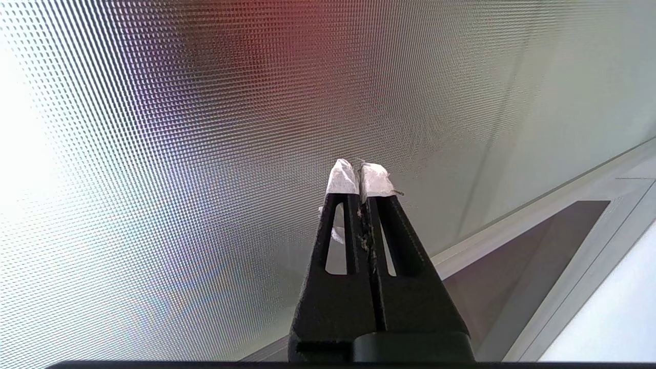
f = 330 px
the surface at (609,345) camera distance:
0.50 m
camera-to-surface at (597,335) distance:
0.52 m
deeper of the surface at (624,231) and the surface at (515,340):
the surface at (515,340)
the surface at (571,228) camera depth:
0.43 m
